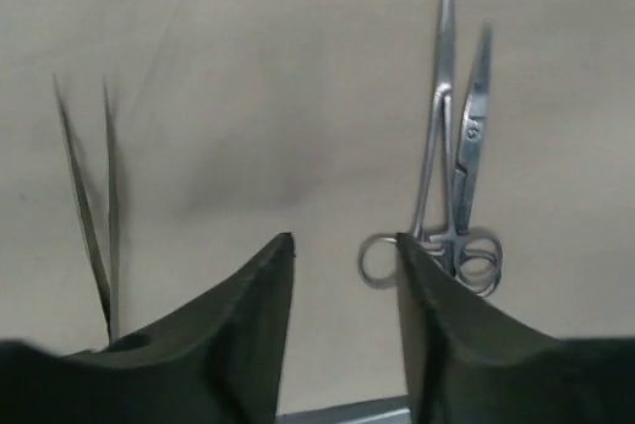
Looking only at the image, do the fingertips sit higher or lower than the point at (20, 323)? In the image, the fingertips appear higher than the point at (20, 323).
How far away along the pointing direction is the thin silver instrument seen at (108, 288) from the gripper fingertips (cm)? Something like 2.2 centimeters.
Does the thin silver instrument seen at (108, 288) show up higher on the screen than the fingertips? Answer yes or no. No.
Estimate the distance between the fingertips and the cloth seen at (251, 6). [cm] 10.0 centimeters from the fingertips.
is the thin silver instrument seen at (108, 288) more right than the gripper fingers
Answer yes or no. No
